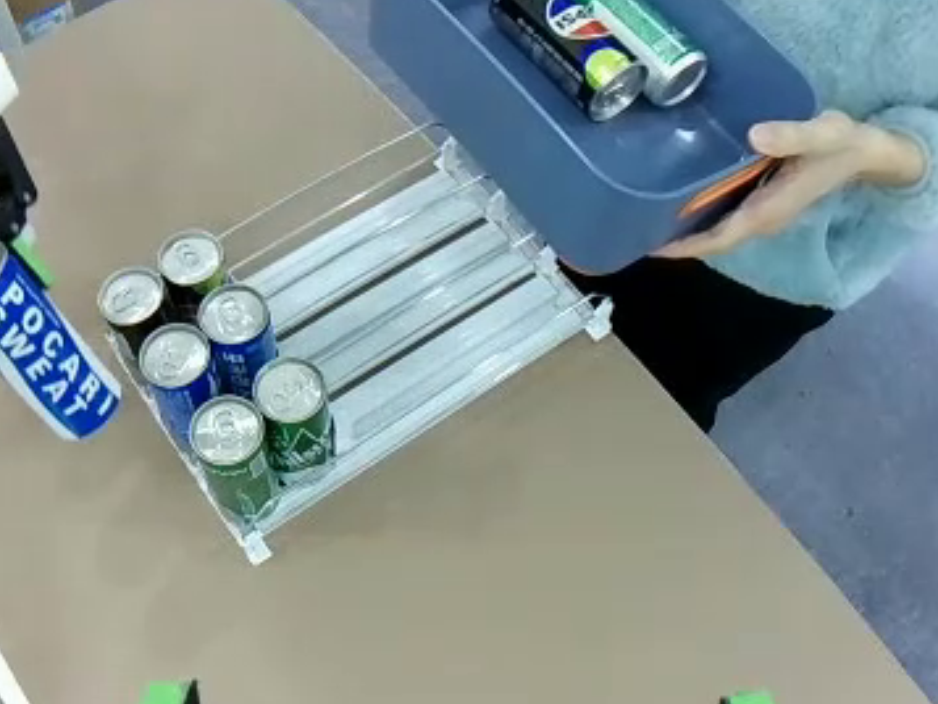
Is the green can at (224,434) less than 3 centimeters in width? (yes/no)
No

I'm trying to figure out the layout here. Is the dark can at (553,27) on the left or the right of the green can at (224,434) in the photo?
Right

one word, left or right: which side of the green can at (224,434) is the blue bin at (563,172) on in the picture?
Right

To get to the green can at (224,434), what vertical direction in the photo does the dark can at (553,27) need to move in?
Down

